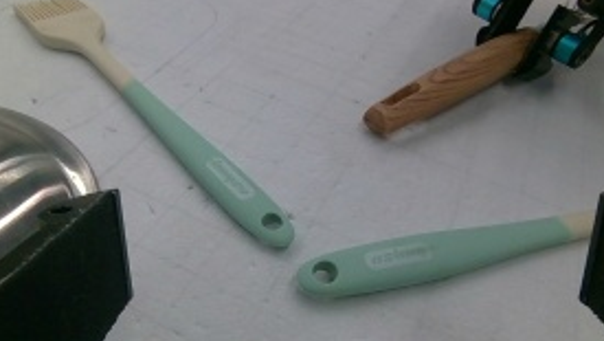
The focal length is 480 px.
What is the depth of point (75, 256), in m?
0.075
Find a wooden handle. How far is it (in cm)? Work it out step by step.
Pixel: (451, 82)
Opposite edges: (444, 63), (463, 101)
Size in pixels = √((463 - 444)² + (101 - 63)²) = 42 px
Physical size ≈ 2.0 cm
Distance = focal length · physical size / size in pixels = 480 · 2.0 / 42 = 22.9 cm
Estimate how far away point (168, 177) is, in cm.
18.5
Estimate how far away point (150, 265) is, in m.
0.157
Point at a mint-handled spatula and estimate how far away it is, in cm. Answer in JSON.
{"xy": [62, 23], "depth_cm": 24.1}
